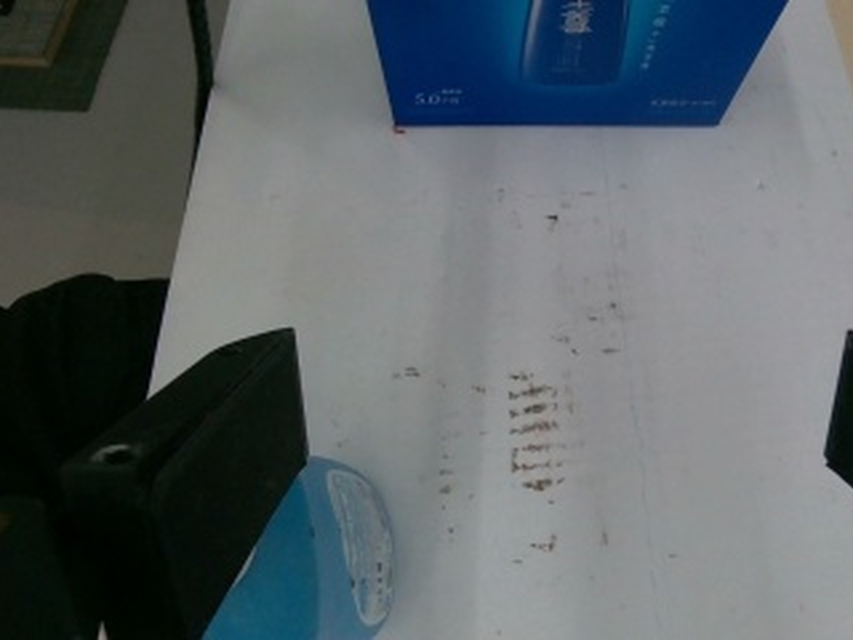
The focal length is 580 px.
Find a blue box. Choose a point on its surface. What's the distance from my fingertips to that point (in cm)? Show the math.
Where the fingertips would meet: pixel (556, 353), depth ~ 11.2 cm
Blue box: pixel (574, 62), depth ~ 37.7 cm
Ahead = object depth - fingertip depth = 37.7 - 11.2 = 26.5 cm
Right of the fingertips ~ 3.3 cm
Down from the fingertips ~ -17.4 cm
Total distance = sqrt(ahead**2 + right**2 + down**2) = sqrt(26.5**2 + 3.3**2 + (-17.4)**2) = 31.9 cm
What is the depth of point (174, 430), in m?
0.06
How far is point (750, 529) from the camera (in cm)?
33.3
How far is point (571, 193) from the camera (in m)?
0.41
